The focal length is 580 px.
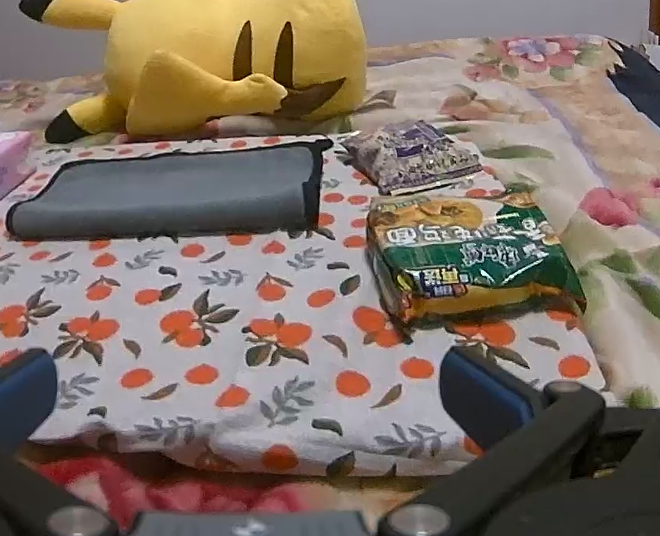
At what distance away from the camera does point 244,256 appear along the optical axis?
48.2cm

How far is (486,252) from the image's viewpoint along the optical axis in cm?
40.1

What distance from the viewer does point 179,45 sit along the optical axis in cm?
73.7

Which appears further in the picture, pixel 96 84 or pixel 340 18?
pixel 96 84

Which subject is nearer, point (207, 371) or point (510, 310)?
point (207, 371)

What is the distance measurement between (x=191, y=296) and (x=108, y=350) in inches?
3.22

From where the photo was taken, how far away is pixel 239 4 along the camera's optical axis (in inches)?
29.72

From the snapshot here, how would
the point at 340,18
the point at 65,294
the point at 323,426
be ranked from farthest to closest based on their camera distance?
1. the point at 340,18
2. the point at 65,294
3. the point at 323,426

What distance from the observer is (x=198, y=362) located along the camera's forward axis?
0.368 meters

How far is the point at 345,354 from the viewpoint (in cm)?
36.6

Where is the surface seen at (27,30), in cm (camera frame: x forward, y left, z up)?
(175.8, 107.6, 84.7)

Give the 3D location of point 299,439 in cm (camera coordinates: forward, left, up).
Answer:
(31.3, 1.5, -9.5)

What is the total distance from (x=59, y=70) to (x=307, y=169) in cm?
167.1

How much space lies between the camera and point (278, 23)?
2.407 feet

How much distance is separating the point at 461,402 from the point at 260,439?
214mm

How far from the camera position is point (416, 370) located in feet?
1.162

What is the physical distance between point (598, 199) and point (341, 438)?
0.419m
